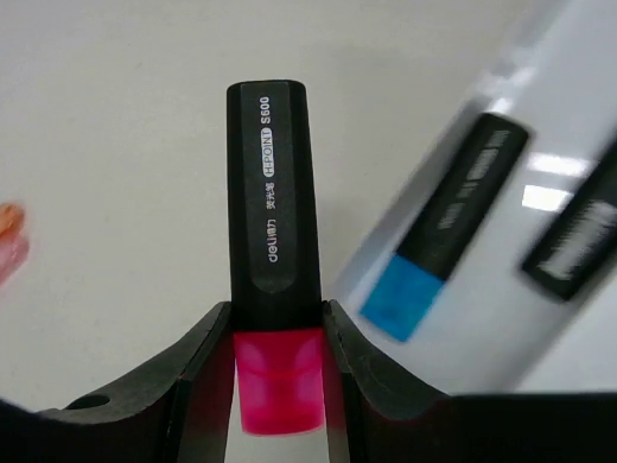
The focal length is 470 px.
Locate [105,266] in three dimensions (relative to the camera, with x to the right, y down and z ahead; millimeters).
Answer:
(-130, 22, 295)

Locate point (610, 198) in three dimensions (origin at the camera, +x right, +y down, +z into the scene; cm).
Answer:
(11.5, -1.2, 18.0)

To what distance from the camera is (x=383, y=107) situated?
23.8 centimetres

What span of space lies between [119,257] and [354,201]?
0.155 meters

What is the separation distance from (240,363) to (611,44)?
199mm

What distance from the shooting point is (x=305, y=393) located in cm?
13.4

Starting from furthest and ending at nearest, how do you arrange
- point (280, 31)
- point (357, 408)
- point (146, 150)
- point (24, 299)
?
point (24, 299)
point (146, 150)
point (280, 31)
point (357, 408)

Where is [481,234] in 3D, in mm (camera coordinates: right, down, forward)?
(77, 1, 210)

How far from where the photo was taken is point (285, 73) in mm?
262

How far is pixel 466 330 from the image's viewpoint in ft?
0.679

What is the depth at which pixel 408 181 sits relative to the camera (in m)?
0.220

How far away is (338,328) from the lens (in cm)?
11.4

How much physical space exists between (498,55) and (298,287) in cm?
15.8

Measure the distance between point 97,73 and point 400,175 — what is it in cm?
22.3

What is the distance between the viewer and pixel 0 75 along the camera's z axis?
1.182ft

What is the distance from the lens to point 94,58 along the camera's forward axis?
0.322 meters

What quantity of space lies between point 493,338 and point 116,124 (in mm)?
258

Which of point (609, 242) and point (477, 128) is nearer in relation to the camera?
point (609, 242)

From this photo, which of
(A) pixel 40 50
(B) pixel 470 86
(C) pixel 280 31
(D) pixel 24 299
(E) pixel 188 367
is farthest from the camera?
(A) pixel 40 50

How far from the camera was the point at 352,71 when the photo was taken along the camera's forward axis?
0.247 meters

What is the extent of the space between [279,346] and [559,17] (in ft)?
0.620

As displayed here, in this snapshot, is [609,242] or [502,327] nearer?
[609,242]

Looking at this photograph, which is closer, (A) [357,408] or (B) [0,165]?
(A) [357,408]
